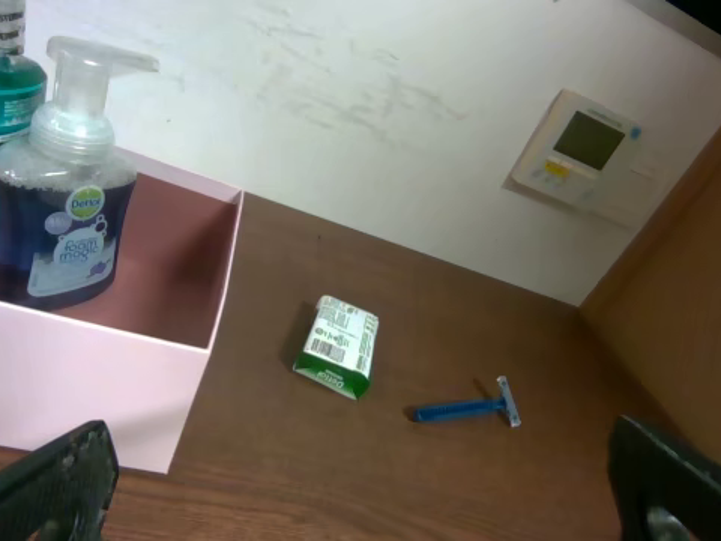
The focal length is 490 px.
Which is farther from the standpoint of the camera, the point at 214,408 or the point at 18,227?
the point at 214,408

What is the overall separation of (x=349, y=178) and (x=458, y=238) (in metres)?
0.18

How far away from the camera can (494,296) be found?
665 mm

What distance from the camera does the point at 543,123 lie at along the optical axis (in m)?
0.60

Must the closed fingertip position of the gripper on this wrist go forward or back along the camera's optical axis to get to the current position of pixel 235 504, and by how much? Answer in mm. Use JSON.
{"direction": "forward", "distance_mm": 166}

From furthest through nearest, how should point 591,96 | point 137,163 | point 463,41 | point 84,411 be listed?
point 591,96
point 463,41
point 137,163
point 84,411

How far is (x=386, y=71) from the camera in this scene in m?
0.55

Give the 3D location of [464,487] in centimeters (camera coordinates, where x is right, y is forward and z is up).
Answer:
(7.4, 34.5, -15.3)

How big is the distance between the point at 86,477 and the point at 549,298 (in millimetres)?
748

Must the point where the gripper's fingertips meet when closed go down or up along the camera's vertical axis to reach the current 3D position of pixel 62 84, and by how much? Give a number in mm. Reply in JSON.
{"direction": "up", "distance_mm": 133}

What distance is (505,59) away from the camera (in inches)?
22.12

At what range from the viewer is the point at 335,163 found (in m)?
0.60

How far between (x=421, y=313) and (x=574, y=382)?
19.3 centimetres

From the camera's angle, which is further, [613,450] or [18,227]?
[18,227]

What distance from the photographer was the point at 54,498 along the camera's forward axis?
7.8cm

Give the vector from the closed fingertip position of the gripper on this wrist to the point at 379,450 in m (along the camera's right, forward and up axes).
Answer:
(0.015, 0.246, -0.091)

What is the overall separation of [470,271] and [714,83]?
379 millimetres

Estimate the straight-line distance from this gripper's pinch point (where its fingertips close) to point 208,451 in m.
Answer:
0.22

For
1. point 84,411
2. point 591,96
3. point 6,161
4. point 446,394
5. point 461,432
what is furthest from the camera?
point 591,96

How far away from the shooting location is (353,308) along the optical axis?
0.42 m

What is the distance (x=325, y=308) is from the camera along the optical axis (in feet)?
1.34

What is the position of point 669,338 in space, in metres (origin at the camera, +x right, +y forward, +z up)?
(0.392, 0.625, -0.087)

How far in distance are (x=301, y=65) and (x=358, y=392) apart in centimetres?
36.7

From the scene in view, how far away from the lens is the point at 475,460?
0.37 m

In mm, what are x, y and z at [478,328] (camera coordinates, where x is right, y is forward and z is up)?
(135, 565, -67)

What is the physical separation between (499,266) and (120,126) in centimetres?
52.8
